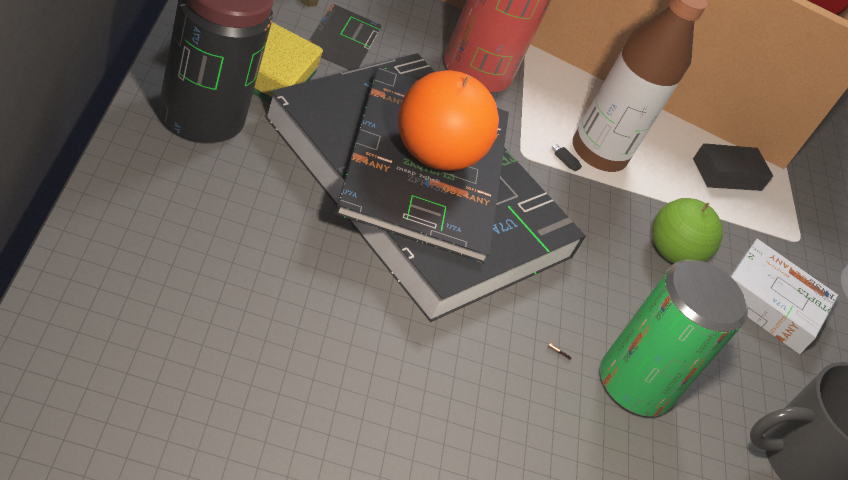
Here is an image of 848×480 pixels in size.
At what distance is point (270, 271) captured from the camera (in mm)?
842

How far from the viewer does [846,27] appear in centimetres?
102.8

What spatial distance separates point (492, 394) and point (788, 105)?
48.2cm

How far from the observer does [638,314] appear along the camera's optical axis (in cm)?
83.0

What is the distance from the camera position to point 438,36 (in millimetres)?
1111

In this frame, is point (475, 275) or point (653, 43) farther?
point (653, 43)

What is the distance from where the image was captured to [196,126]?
2.915ft

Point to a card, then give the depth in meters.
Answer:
[345, 37], 1.061 meters

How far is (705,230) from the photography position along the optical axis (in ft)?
3.13

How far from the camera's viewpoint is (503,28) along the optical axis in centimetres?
101.0

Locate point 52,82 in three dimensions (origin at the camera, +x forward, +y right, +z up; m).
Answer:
(0.811, -0.275, 0.116)

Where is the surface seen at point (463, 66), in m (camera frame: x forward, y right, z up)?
(1.052, 0.038, 0.166)

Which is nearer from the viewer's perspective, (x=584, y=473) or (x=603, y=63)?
(x=584, y=473)

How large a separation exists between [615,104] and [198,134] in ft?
1.23

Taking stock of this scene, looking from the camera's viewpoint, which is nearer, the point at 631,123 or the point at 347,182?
the point at 347,182

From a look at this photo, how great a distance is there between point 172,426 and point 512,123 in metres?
0.47

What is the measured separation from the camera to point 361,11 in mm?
1098

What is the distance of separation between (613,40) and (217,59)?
45.2 centimetres
